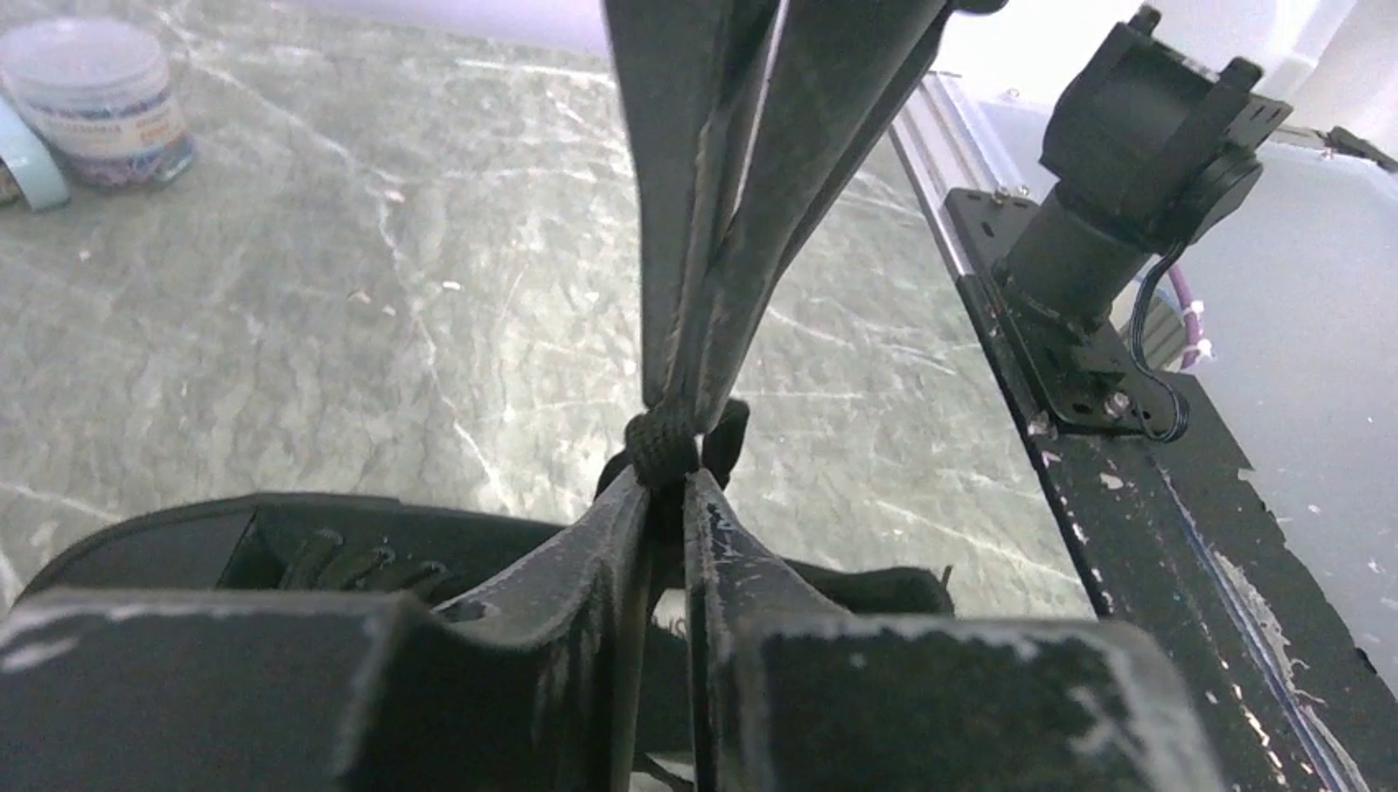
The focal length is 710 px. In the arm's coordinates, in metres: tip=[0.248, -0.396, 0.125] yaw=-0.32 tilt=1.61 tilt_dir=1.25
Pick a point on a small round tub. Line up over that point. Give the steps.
Small round tub: pixel (99, 99)
Going straight down, the gripper lands at: (618, 683)
Error right in the image ≈ -0.250 m
Error up in the image ≈ 0.216 m
Image right, in the arm's axes = (cos(yaw), sin(yaw)) = (cos(-0.32), sin(-0.32)) = (0.949, -0.315)
Image up, in the arm's axes = (-sin(yaw), cos(yaw)) = (0.315, 0.949)
Move = error right * image right + error up * image up = -0.250 * (0.949, -0.315) + 0.216 * (0.315, 0.949) = (-0.169, 0.284) m
Goal = tip + move = (0.248, -0.396) + (-0.169, 0.284) = (0.079, -0.112) m
Length of the move = sqrt((-0.169)^2 + 0.284^2) = 0.330 m
Lined up already (within 0.02 m)? 0.330 >= 0.02, so no
